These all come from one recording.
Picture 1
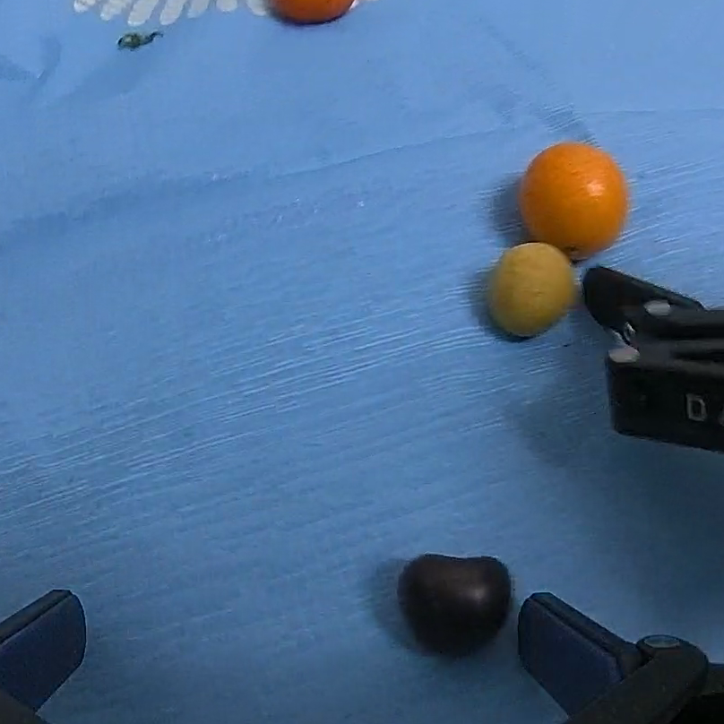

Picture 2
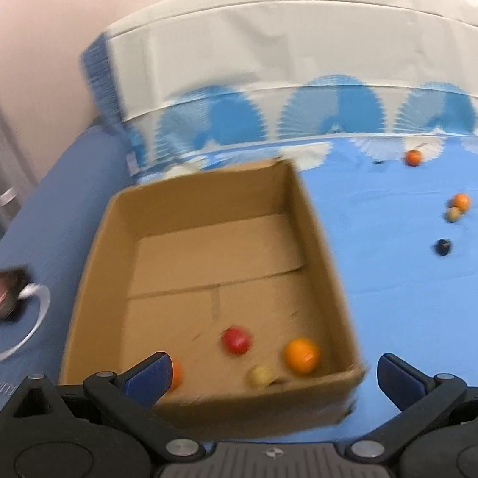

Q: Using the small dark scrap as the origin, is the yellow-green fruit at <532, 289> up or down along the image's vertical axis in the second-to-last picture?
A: down
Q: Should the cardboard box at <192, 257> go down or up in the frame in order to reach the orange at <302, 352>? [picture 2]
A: down
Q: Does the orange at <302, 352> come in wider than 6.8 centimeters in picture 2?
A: no
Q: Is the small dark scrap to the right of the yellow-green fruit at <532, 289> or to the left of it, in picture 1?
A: left
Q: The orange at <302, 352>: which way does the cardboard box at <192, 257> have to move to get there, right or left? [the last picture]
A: right
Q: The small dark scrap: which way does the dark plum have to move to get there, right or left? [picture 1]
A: left
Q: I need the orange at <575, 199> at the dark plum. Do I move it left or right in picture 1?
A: left
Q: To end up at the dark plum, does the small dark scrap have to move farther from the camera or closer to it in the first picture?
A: closer
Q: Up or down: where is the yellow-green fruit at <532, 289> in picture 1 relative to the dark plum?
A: up
